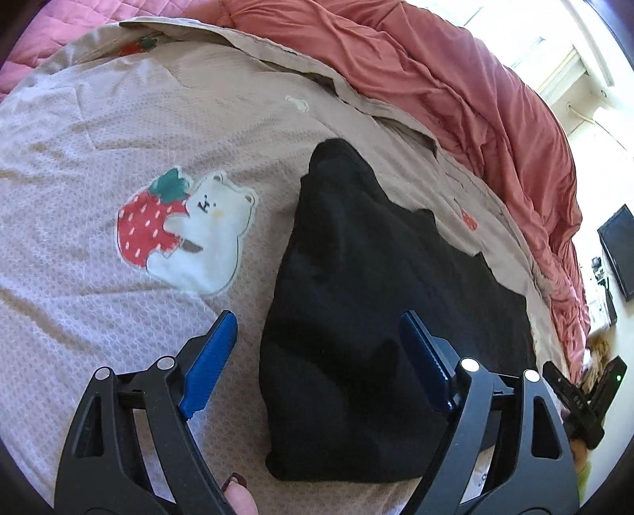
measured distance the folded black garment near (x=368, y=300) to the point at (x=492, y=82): 58 cm
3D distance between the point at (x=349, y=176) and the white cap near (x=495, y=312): not in the image
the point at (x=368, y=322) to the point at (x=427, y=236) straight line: 12 cm
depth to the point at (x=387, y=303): 13 cm
